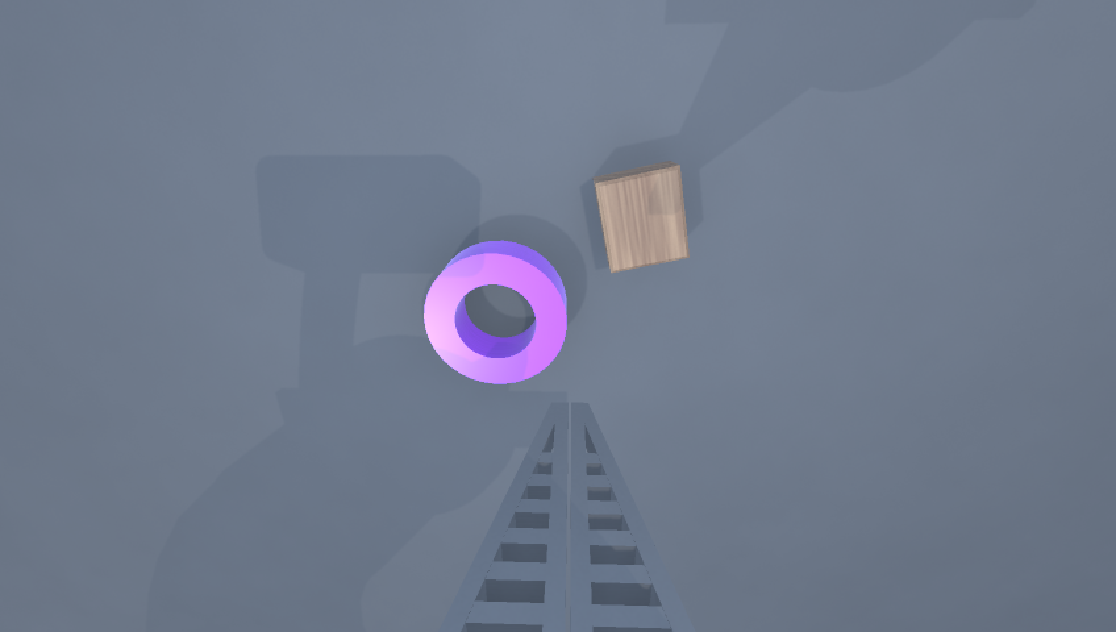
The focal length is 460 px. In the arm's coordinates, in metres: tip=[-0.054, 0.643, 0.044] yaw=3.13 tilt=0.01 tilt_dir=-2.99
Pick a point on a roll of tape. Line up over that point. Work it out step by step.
Roll of tape: at (486, 348)
Spot straight below the gripper: (568, 289)
Offset right in the image ≈ -0.035 m
Offset up in the image ≈ -0.022 m
Image right, in the arm's axes = (cos(yaw), sin(yaw)) = (cos(3.13), sin(3.13)) = (-1.000, 0.012)
Image up, in the arm's axes = (-sin(yaw), cos(yaw)) = (-0.012, -1.000)
Move = offset right × image right + offset up × image up = -0.035 × (-1.000, 0.012) + (-0.022) × (-0.012, -1.000) = (0.035, 0.022) m
Goal = tip + move = (-0.054, 0.643) + (0.035, 0.022) = (-0.019, 0.665) m
Length of the move = √(0.035² + 0.022²) = 0.041 m
Lined up before the move (within 0.02 m)? 0.041 ≥ 0.02, so no
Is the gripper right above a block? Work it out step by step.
Block: at (642, 216)
Spot straight below the gripper: (568, 289)
Offset right in the image ≈ 0.026 m
Offset up in the image ≈ 0.034 m
Image right, in the arm's axes = (cos(yaw), sin(yaw)) = (cos(3.13), sin(3.13)) = (-1.000, 0.012)
Image up, in the arm's axes = (-sin(yaw), cos(yaw)) = (-0.012, -1.000)
Move = offset right × image right + offset up × image up = 0.026 × (-1.000, 0.012) + 0.034 × (-0.012, -1.000) = (-0.026, -0.034) m
Goal = tip + move = (-0.054, 0.643) + (-0.026, -0.034) = (-0.080, 0.609) m
Length of the move = √((-0.026)² + (-0.034)²) = 0.043 m
Lined up (within 0.02 m)? 0.043 ≥ 0.02, so no
